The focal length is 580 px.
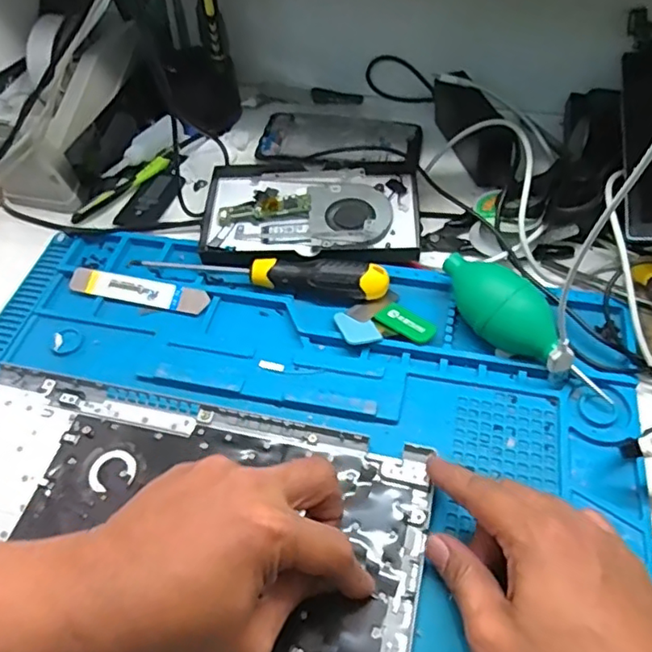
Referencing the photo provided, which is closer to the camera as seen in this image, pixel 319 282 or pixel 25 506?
pixel 25 506

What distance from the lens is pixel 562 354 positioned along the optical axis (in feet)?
1.242

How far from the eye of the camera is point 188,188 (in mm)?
555

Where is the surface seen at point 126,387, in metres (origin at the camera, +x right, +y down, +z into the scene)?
(-0.144, 0.044, 0.419)

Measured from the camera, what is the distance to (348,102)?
2.052 feet

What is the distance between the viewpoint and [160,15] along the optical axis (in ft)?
1.689

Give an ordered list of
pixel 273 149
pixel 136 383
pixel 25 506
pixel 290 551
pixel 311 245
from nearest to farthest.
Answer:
1. pixel 290 551
2. pixel 25 506
3. pixel 136 383
4. pixel 311 245
5. pixel 273 149

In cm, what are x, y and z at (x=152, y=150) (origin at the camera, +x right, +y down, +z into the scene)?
(-17.1, -17.3, 57.5)

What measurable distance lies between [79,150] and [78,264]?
0.146 meters

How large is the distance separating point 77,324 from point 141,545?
24.7 cm

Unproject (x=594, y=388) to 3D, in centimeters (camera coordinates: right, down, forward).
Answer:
(18.0, 4.2, 39.1)

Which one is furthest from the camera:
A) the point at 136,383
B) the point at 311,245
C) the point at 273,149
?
the point at 273,149

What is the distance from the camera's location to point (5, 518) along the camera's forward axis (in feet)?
1.191

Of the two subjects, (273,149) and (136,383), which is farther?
(273,149)

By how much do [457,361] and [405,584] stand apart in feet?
0.514

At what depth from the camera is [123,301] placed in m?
0.472

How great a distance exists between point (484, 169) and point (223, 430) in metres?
0.320

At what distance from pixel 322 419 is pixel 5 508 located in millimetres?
208

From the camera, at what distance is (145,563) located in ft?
0.841

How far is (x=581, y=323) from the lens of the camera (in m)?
0.435

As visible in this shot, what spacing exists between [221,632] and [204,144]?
464 millimetres

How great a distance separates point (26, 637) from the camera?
23.9cm

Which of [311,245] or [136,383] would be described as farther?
[311,245]
